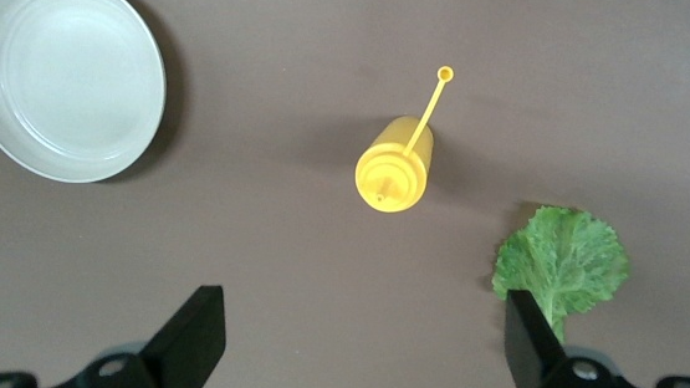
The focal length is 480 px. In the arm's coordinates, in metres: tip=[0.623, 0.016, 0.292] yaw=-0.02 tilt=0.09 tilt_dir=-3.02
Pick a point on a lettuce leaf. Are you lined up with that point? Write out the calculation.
Lettuce leaf: pixel (561, 263)
Spot straight below the gripper: (402, 191)
Gap right in the image: about 0.134 m
Gap up in the image: about -0.103 m
Image right, in the arm's axes = (cos(yaw), sin(yaw)) = (cos(-0.02), sin(-0.02)) = (1.000, -0.020)
Image up, in the arm's axes = (-sin(yaw), cos(yaw)) = (0.020, 1.000)
Move = gap right * image right + gap up * image up = 0.134 * (1.000, -0.020) + (-0.103) * (0.020, 1.000) = (0.132, -0.106) m
Goal = tip + move = (0.623, 0.016) + (0.132, -0.106) = (0.755, -0.090) m
Length of the move = sqrt(0.132^2 + (-0.106)^2) = 0.169 m
Lined up (within 0.02 m)? 0.169 >= 0.02, so no
